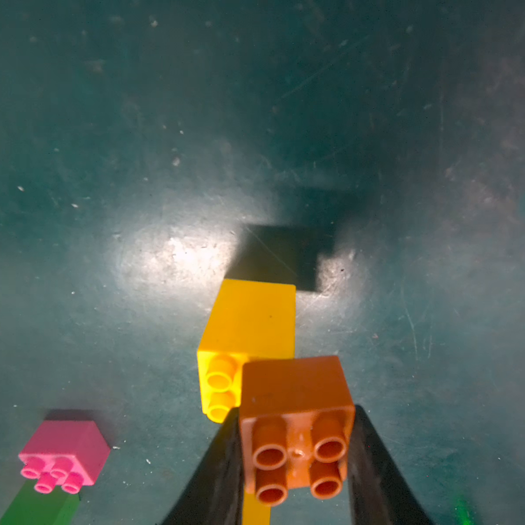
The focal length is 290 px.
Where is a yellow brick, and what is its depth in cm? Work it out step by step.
Pixel: (248, 332)
Endpoints: (198, 350), (294, 352)
Size in the image = √((294 - 198)² + (352 - 350)²) = 96 px
Real size ≈ 3.2 cm
Depth = focal length × real size / size in the image = 290 × 3.2 / 96 = 9.7 cm
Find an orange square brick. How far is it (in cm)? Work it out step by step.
Pixel: (297, 407)
Endpoints: (241, 435), (352, 427)
Size in the image = √((352 - 241)² + (435 - 427)²) = 111 px
Real size ≈ 2.9 cm
Depth = focal length × real size / size in the image = 290 × 2.9 / 111 = 7.6 cm
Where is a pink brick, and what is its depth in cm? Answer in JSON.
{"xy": [64, 454], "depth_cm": 16.5}
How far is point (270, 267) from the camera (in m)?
0.13
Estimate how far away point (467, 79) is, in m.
0.09
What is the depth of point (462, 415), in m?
0.17
